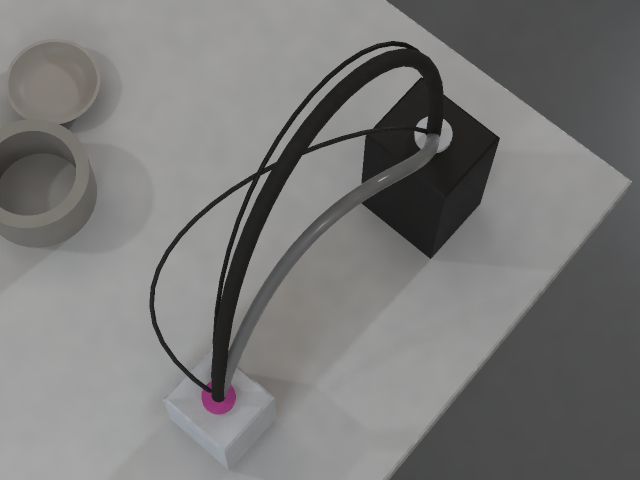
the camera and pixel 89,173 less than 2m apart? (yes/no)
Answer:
yes
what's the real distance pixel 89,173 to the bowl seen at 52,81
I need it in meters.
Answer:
around 0.12m
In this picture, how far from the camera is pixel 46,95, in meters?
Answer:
around 1.30m
